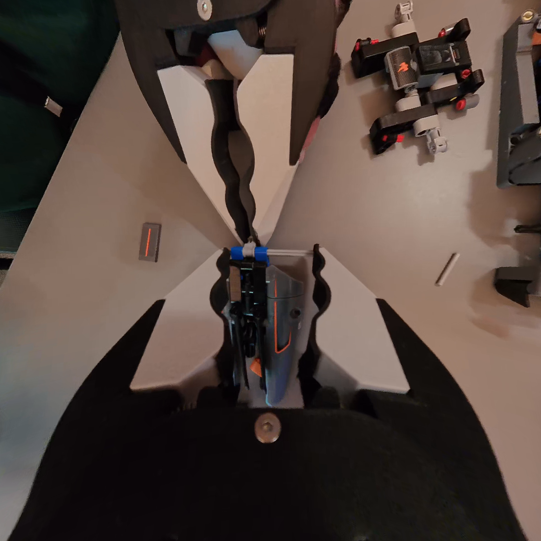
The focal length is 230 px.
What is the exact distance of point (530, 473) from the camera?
0.473 ft

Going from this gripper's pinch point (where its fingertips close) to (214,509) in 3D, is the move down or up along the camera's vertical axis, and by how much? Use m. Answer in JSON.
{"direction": "down", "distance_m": 0.056}

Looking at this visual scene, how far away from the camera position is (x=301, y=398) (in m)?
0.17

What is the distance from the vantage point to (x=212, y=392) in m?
0.06

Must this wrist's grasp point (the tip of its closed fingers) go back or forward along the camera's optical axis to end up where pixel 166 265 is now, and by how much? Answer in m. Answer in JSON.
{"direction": "forward", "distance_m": 0.041}

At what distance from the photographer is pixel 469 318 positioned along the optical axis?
0.498 ft

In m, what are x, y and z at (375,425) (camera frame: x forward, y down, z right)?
(0.050, 0.034, 0.023)

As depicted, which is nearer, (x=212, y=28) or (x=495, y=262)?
(x=212, y=28)

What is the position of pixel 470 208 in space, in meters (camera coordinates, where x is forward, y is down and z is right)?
(0.152, -0.041, 0.134)

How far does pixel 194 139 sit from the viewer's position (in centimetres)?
11.8

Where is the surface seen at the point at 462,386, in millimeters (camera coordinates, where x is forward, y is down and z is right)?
(152, 78, 129)

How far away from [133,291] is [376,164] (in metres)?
0.22

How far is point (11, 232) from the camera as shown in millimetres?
292

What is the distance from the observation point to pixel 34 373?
0.710ft

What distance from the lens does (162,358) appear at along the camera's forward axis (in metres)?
0.07

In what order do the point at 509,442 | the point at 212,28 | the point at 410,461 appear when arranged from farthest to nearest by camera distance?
the point at 509,442, the point at 212,28, the point at 410,461

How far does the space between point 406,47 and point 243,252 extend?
0.524 feet

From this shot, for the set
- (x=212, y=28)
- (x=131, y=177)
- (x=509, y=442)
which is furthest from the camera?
(x=131, y=177)

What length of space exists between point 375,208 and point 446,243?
0.05m

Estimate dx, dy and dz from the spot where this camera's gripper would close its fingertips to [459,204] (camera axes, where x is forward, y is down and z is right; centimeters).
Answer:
(0.1, -2.9, 12.7)

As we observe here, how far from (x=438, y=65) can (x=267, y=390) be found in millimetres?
235

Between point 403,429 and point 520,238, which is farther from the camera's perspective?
point 520,238

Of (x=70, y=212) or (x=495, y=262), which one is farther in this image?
(x=70, y=212)

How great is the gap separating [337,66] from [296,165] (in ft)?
0.18

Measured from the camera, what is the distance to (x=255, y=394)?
177 millimetres

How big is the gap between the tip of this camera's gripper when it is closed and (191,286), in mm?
69

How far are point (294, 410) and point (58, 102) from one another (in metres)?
0.29
